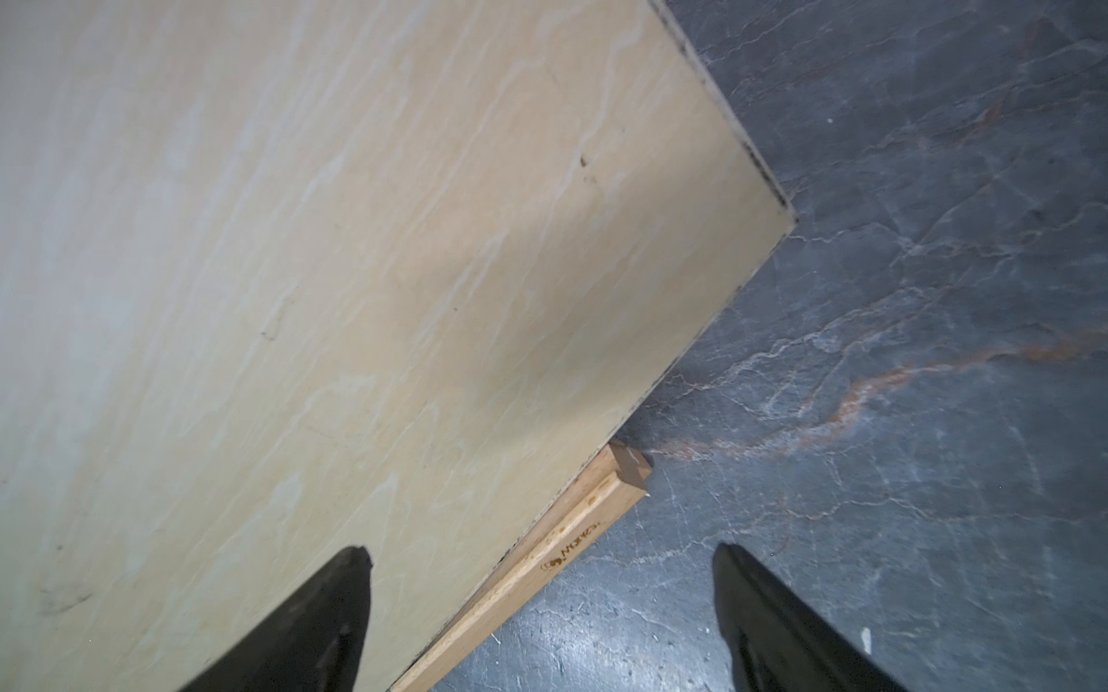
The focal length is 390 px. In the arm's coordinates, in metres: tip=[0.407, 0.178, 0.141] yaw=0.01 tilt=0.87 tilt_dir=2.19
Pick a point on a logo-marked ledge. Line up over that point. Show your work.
Logo-marked ledge: at (605, 497)
Spot straight below the gripper: (687, 498)
Error right in the image ≈ -0.018 m
Error up in the image ≈ 0.005 m
Image right, in the arm's axes = (cos(yaw), sin(yaw)) = (cos(0.01), sin(0.01)) = (1.000, 0.010)
Image up, in the arm's axes = (-sin(yaw), cos(yaw)) = (-0.010, 1.000)
Move = error right × image right + error up × image up = -0.018 × (1.000, 0.010) + 0.005 × (-0.010, 1.000) = (-0.018, 0.005) m
Goal = tip + move = (0.407, 0.178) + (-0.018, 0.005) = (0.389, 0.183) m
Distance to move = √((-0.018)² + 0.005²) = 0.019 m
Lined up to begin with (within 0.02 m)? 0.019 < 0.02, so yes
